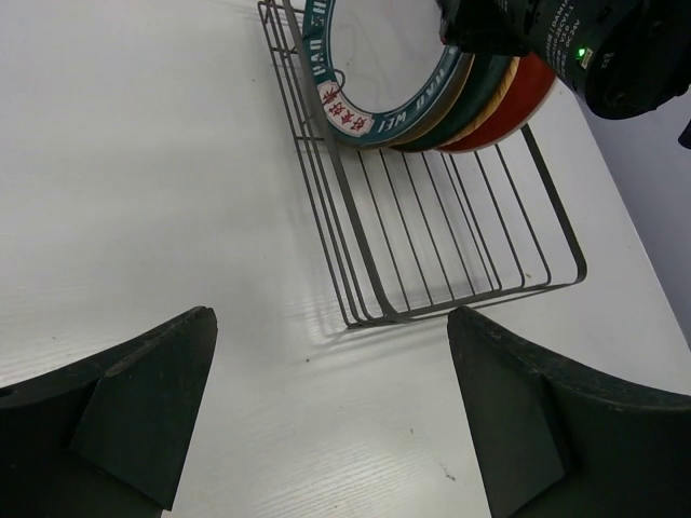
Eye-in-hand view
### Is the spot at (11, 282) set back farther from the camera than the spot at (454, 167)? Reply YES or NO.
NO

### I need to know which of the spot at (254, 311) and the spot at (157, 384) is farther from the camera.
spot at (254, 311)

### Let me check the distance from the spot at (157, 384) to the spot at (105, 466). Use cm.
2.4

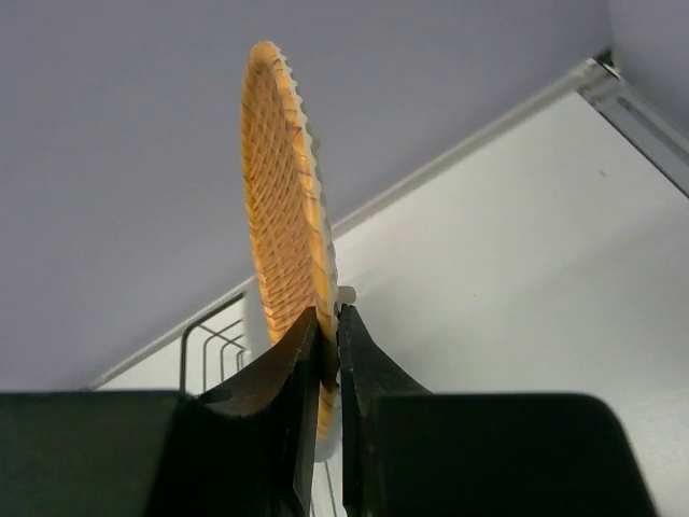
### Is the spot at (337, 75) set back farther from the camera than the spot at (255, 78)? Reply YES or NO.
YES

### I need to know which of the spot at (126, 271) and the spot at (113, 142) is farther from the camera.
spot at (126, 271)

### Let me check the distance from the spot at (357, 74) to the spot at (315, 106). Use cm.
6.6

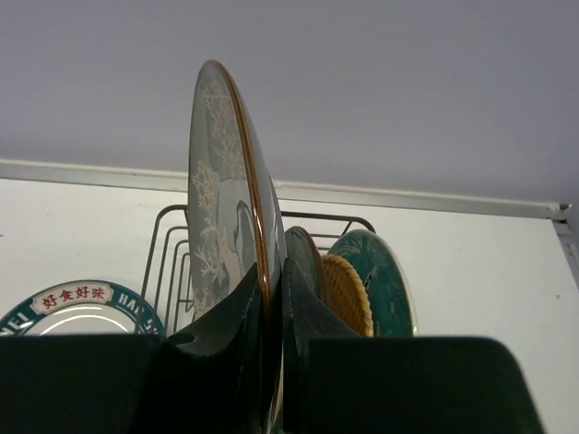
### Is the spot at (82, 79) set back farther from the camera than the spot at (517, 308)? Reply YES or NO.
NO

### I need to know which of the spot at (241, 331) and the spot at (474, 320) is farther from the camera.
spot at (474, 320)

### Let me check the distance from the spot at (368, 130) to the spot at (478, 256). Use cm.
27.7

